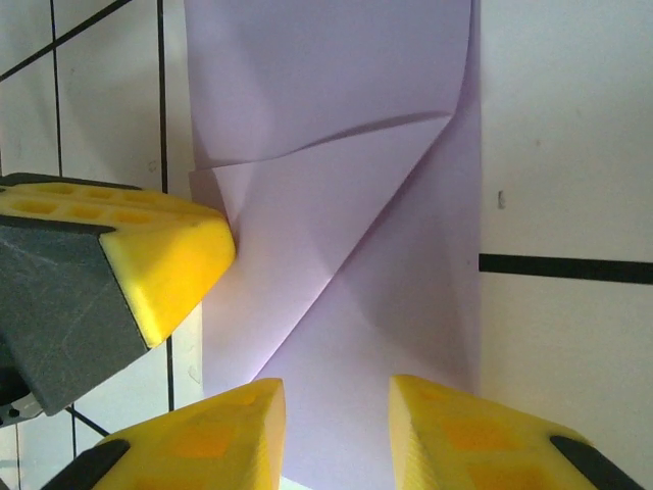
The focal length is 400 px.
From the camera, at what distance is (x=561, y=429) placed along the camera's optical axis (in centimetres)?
6.5

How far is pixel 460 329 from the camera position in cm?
9.1

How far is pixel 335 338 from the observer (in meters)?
0.11

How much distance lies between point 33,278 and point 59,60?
16.9 centimetres

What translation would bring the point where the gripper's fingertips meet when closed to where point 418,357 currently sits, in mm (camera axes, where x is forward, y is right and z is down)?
(4, 20, -8)

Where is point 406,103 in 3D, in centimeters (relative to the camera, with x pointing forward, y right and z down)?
(9.5, 1.9, -3.4)

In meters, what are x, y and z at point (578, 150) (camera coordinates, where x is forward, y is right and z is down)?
(0.075, 0.047, -0.019)

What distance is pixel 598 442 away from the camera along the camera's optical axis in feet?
0.25

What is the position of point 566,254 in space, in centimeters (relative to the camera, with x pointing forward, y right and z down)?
(7.7, 4.7, 0.1)

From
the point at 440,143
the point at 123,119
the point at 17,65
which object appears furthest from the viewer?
the point at 17,65

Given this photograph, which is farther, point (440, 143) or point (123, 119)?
point (123, 119)

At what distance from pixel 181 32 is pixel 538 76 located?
0.12 m

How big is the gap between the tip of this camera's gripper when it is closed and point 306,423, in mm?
34

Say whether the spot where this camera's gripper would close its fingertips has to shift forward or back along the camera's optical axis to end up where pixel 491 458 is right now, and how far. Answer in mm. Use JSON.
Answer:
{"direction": "back", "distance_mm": 35}

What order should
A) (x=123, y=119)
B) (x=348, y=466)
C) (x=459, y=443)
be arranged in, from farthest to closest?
(x=123, y=119) → (x=348, y=466) → (x=459, y=443)

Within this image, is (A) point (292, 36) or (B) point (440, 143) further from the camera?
(A) point (292, 36)

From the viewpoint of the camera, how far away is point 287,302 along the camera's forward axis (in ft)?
0.40

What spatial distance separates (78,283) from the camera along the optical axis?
99 mm

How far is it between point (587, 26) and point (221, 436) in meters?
0.10

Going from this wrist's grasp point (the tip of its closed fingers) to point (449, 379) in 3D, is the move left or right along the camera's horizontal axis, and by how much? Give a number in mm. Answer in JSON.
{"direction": "right", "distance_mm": 26}

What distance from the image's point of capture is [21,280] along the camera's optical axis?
3.72 inches

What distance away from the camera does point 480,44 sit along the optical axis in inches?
3.32

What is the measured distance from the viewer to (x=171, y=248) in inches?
4.35

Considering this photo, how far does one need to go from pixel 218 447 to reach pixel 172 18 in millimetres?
149

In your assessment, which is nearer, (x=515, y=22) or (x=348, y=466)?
(x=515, y=22)

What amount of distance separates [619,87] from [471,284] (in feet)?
0.15
